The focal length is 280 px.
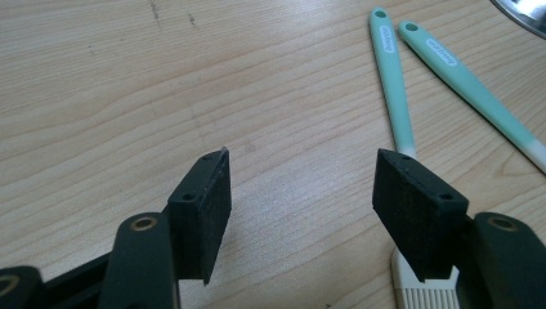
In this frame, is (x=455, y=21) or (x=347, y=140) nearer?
(x=347, y=140)

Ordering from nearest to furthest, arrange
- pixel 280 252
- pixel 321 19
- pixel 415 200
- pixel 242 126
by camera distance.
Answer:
pixel 415 200 → pixel 280 252 → pixel 242 126 → pixel 321 19

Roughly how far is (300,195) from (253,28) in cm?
11.4

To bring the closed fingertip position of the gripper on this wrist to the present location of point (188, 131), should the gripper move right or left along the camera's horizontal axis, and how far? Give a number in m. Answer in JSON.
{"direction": "left", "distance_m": 0.054}

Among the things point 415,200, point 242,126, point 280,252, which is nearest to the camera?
point 415,200

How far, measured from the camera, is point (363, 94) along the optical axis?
163mm

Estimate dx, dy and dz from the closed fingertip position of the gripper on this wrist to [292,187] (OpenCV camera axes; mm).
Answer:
(-1, 10, 24)

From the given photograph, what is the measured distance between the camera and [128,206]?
127 mm

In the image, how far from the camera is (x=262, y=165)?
0.460ft

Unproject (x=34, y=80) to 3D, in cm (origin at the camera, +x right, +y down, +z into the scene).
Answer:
(-13.2, -4.1, 15.3)

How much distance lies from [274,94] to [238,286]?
0.329 ft

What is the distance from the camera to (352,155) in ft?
0.477

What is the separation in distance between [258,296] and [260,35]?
0.489ft

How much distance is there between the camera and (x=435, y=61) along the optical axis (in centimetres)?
16.9

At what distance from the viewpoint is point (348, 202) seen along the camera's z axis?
134 millimetres

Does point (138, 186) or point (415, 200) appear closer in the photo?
point (415, 200)

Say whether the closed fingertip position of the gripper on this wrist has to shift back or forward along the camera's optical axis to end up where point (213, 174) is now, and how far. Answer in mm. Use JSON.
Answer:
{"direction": "back", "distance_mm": 31}

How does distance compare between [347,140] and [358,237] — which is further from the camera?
[347,140]

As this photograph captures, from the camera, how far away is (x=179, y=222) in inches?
2.67

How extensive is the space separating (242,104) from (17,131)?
115 millimetres

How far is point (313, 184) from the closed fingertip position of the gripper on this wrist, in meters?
0.028

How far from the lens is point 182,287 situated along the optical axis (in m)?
0.111

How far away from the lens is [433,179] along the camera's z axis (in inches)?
3.06

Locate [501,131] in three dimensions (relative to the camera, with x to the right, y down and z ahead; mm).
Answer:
(129, -12, 156)

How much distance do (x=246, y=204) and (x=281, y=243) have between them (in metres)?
0.024

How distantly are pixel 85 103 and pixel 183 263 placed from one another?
124 millimetres

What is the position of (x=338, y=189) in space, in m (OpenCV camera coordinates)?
(0.032, 0.018, 0.137)
